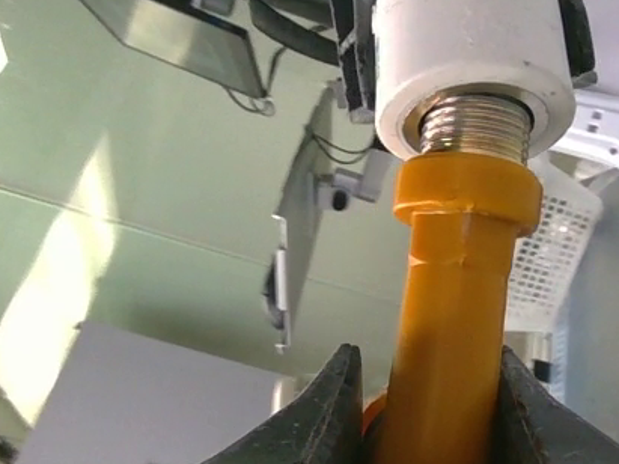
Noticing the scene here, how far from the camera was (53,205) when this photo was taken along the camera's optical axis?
1.821 meters

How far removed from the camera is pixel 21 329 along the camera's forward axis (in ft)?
7.967

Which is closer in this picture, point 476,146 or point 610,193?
point 476,146

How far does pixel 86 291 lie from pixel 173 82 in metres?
0.960

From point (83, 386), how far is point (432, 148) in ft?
7.014

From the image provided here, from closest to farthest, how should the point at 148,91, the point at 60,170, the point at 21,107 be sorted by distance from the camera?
the point at 148,91, the point at 21,107, the point at 60,170

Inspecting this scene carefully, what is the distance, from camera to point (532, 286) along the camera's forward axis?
0.834m

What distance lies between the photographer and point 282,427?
0.309ft

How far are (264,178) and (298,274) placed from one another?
731 millimetres

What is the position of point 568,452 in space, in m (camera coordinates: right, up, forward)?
(0.032, -0.028, 0.076)

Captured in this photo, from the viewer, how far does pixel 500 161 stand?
0.106m

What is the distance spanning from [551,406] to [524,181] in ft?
0.124

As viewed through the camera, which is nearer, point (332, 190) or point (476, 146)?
point (476, 146)

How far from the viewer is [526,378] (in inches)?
4.22

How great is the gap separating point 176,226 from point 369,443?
5.474ft

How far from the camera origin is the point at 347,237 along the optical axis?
163.8 centimetres

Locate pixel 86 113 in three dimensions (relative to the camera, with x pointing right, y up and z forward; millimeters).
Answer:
(-469, 252, 1530)

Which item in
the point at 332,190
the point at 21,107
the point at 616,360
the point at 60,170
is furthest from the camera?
the point at 60,170

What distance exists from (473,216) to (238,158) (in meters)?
1.395

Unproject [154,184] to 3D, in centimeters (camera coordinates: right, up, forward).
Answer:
(-35.6, 10.9, 164.4)

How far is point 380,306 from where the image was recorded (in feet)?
5.963

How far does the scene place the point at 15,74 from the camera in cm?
150.4

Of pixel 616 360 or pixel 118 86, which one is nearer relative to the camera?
pixel 616 360
